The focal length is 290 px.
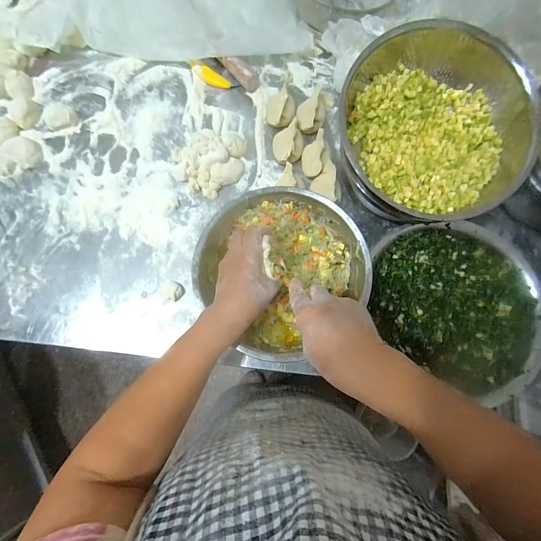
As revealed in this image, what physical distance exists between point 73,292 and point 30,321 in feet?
0.269

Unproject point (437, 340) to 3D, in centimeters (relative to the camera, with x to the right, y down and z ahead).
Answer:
(26.4, 11.0, 46.1)

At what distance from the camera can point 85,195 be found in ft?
1.813

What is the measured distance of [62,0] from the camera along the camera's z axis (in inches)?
22.71

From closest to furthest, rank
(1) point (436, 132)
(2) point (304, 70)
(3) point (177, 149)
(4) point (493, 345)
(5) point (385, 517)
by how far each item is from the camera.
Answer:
1. (5) point (385, 517)
2. (4) point (493, 345)
3. (1) point (436, 132)
4. (3) point (177, 149)
5. (2) point (304, 70)

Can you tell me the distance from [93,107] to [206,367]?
1.984 ft

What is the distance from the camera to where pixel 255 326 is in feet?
1.516

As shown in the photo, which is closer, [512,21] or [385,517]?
[385,517]

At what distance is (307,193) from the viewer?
1.454 feet

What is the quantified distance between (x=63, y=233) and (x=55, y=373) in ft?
3.198

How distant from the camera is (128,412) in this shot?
0.906 feet

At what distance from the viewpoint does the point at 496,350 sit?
1.442 feet

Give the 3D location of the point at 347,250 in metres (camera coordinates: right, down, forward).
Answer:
(0.123, -0.034, 0.468)

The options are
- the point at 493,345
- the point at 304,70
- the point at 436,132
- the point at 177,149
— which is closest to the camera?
the point at 493,345

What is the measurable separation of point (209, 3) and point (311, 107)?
309mm

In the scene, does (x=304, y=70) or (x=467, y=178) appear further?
(x=304, y=70)

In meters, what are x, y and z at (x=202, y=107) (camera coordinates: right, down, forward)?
(-0.140, -0.337, 0.599)

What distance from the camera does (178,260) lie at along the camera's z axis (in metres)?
0.532

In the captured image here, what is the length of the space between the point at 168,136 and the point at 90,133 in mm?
156

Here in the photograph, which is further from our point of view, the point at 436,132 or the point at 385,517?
the point at 436,132

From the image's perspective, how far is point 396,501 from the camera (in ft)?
0.717

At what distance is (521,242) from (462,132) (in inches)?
9.12

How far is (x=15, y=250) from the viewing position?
0.525 metres
